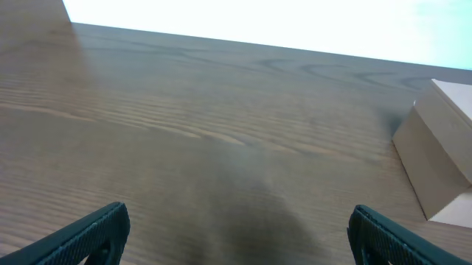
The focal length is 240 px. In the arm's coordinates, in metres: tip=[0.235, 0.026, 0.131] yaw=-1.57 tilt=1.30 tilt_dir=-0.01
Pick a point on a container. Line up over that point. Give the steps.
Container: pixel (442, 150)
Where the gripper would land: below the image
Error right in the image ≈ 0.219 m
Error up in the image ≈ 0.125 m
Image right, in the arm's axes = (cos(yaw), sin(yaw)) = (cos(-1.57), sin(-1.57)) = (0.001, -1.000)
Image up, in the arm's axes = (-sin(yaw), cos(yaw)) = (1.000, 0.001)
Move = error right × image right + error up × image up = 0.219 × (0.001, -1.000) + 0.125 × (1.000, 0.001) = (0.125, -0.219) m
Target = tip + move = (0.235, 0.026) + (0.125, -0.219) = (0.360, -0.193) m
Distance to move = √(0.125² + (-0.219)²) = 0.252 m
Lined up to begin with (within 0.02 m)? 0.252 ≥ 0.02, so no
